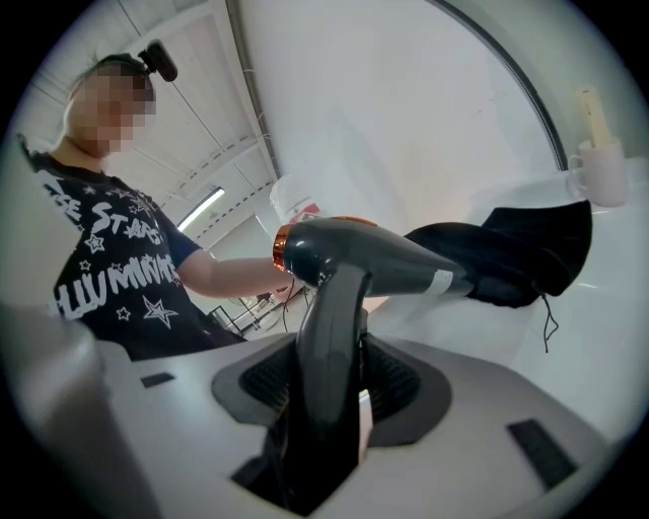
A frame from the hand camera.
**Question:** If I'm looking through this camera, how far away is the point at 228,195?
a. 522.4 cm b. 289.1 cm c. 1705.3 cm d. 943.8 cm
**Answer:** b

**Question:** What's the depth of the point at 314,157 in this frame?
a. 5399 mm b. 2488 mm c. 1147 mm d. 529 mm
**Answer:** c

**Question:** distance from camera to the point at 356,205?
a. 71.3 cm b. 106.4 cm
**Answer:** b

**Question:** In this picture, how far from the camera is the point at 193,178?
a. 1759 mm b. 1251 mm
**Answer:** a

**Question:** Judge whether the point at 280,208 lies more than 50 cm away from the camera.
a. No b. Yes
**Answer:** b

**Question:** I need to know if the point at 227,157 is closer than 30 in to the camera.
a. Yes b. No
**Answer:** b

